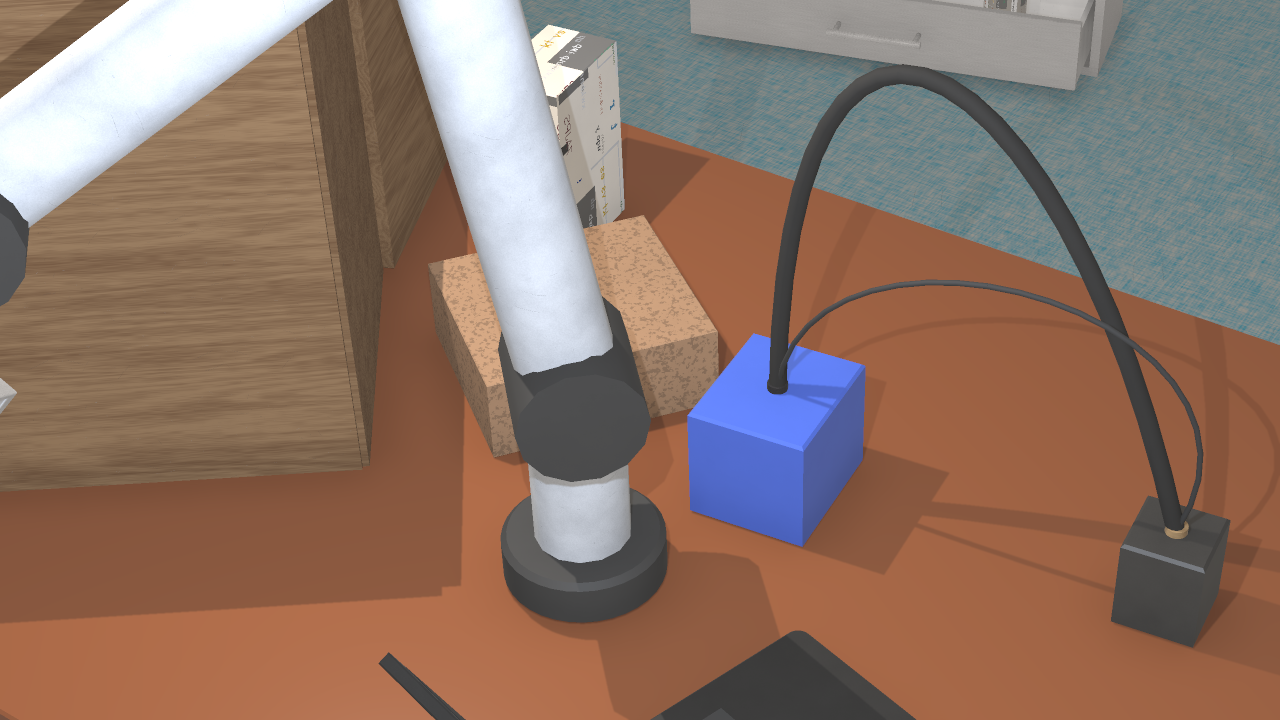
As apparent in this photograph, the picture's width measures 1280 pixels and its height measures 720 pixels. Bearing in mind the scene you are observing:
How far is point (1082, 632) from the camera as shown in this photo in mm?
1395

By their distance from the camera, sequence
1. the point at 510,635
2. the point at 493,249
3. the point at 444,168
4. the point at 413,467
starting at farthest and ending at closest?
the point at 444,168, the point at 413,467, the point at 510,635, the point at 493,249

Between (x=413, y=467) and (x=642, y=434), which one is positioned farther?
(x=413, y=467)

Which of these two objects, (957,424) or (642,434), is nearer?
(642,434)

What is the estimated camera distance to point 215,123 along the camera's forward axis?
137.0cm

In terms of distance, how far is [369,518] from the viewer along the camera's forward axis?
1.506 m

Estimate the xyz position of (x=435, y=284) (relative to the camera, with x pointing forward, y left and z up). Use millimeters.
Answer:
(1619, 150, 55)

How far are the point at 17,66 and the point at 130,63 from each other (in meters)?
0.235

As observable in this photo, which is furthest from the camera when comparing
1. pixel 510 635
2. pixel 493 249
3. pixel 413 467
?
pixel 413 467

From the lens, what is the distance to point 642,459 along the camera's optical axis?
1.544m

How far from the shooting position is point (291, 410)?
151.1 centimetres

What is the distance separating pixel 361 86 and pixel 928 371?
0.468 m

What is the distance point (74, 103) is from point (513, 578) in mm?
446

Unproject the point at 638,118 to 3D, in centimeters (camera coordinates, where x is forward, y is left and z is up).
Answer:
(325.1, 0.2, 35.6)

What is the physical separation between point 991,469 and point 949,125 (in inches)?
68.71

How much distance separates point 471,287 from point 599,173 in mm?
183

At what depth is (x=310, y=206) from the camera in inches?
55.54

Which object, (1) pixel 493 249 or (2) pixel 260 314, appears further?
(2) pixel 260 314

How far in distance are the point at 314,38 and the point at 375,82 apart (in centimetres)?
26.4

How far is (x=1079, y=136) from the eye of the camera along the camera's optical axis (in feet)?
10.394

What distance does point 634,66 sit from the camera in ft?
11.060

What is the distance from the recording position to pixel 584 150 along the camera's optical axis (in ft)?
5.572

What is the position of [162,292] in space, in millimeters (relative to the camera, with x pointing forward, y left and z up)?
(1446, 313, 44)
